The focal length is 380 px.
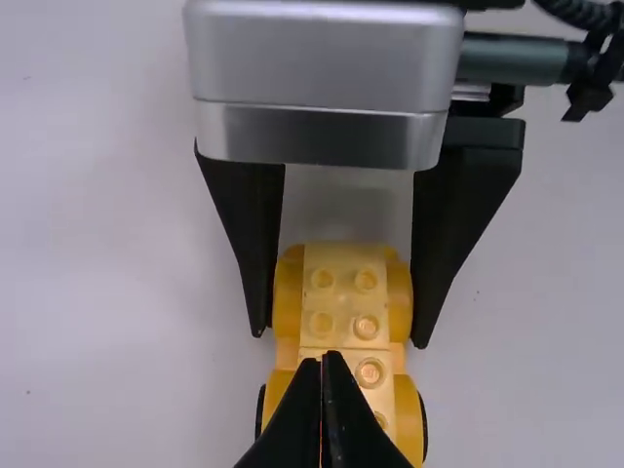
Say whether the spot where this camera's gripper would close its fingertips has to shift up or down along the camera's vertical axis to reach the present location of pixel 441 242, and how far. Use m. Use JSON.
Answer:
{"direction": "up", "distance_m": 0.033}

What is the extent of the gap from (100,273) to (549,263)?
222mm

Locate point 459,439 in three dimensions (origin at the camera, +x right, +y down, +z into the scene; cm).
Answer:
(5.8, 8.3, 15.6)

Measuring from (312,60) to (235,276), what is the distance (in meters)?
0.129

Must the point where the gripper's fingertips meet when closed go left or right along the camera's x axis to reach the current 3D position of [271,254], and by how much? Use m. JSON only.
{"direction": "left", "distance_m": 0.020}

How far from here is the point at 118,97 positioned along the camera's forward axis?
9.17 inches

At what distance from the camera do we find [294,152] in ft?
0.278

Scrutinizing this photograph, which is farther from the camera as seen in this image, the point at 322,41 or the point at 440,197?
the point at 440,197

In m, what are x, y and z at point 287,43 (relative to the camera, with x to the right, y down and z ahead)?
(-0.007, -0.038, 0.074)

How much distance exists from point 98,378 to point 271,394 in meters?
0.086

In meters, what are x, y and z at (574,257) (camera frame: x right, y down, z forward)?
(0.129, 0.010, 0.191)

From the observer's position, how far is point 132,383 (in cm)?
16.4

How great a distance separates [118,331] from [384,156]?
152mm

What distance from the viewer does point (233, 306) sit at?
179 mm

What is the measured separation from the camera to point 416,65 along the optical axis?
0.244ft

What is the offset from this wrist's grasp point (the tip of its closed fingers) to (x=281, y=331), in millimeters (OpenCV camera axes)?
(-16, 2, 55)

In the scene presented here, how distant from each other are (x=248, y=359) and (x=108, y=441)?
0.064m

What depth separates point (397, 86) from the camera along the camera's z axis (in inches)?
3.02

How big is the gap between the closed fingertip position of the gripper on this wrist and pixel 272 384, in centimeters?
4.9

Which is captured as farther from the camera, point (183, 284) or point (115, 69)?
point (115, 69)

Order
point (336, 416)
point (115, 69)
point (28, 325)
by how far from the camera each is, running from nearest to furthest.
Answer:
point (336, 416), point (28, 325), point (115, 69)

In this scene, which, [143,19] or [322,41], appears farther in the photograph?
[143,19]

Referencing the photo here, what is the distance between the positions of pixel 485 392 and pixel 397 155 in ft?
0.425

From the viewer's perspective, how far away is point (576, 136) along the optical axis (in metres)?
0.224

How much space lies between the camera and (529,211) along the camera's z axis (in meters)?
0.202

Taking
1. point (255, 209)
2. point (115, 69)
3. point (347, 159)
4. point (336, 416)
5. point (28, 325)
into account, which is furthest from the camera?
point (115, 69)

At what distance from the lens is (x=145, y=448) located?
154 mm
